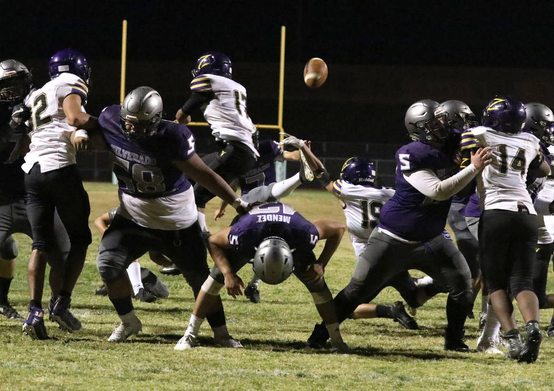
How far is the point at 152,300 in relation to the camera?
14391 mm

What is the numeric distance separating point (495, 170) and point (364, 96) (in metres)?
37.7

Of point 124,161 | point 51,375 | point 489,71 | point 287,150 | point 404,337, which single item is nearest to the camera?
point 51,375

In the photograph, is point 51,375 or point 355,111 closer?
point 51,375

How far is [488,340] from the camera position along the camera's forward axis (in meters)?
10.8

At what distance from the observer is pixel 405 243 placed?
10.3 meters

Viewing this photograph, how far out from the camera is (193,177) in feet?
33.7

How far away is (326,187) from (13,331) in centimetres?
290

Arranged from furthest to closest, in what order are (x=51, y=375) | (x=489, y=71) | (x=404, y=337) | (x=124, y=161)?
(x=489, y=71) → (x=404, y=337) → (x=124, y=161) → (x=51, y=375)

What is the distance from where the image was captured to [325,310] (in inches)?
410

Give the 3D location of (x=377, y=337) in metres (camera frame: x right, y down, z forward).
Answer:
(0.76, 1.07, 11.86)

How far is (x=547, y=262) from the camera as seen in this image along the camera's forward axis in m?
12.7

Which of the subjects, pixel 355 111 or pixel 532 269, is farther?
pixel 355 111

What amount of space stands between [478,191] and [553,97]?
36.3 metres

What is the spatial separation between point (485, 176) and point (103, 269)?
259 cm

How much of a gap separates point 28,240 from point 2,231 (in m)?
10.1

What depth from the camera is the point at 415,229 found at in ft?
33.6

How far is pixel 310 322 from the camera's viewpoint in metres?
12.9

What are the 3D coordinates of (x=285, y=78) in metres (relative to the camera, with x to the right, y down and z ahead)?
(0.25, -3.59, 48.03)

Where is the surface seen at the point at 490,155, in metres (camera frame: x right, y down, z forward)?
(1.34, -0.25, 9.81)

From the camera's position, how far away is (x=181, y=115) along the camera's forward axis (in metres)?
14.3

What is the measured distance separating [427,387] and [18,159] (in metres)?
5.07

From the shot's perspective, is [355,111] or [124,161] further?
[355,111]
